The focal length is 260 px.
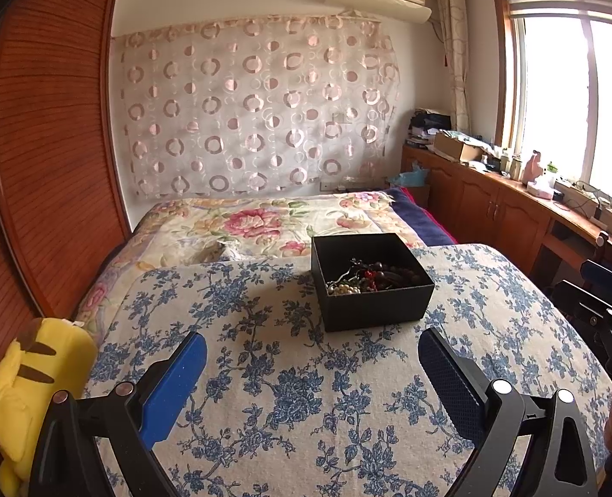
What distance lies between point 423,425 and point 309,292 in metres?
0.222

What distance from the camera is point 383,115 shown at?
1945 mm

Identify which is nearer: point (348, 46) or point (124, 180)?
point (348, 46)

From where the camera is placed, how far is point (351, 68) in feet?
5.659

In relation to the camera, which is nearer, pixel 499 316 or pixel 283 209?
pixel 499 316

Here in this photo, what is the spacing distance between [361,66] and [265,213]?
1503 mm

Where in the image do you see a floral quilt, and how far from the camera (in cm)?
(262, 223), 119.7 cm

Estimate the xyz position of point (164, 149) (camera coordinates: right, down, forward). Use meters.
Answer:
(-1.119, -0.790, 1.776)

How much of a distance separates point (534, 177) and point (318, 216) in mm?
1317

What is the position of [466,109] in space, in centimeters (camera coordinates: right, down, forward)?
(129.5, -115.8, 165.1)

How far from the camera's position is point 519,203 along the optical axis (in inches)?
41.88

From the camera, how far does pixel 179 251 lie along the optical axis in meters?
0.952

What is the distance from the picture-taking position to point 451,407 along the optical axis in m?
0.068

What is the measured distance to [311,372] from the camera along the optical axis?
9.58 inches

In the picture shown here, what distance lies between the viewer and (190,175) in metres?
1.932

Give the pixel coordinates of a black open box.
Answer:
(378, 307)

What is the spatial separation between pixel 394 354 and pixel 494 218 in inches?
57.51

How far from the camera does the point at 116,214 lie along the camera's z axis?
1019 millimetres

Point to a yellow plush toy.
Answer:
[25,390]

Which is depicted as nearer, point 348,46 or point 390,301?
point 390,301
